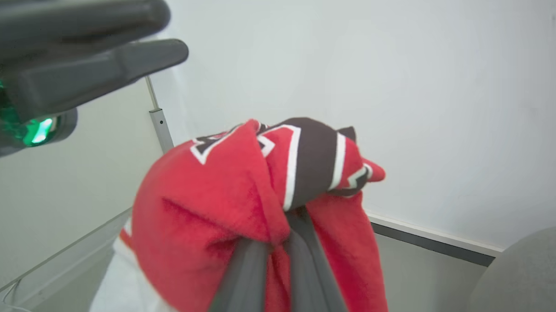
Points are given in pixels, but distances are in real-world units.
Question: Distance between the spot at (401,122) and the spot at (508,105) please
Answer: 201 mm

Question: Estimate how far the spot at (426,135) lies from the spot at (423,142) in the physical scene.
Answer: 19 mm

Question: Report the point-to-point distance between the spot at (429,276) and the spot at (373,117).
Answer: 450 mm

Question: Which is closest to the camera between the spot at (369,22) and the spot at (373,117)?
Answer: the spot at (369,22)

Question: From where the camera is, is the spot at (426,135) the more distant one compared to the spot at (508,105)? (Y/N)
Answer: Y

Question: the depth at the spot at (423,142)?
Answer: 545 mm

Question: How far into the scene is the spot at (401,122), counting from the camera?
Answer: 554 mm

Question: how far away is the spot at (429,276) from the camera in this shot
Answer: 558 mm

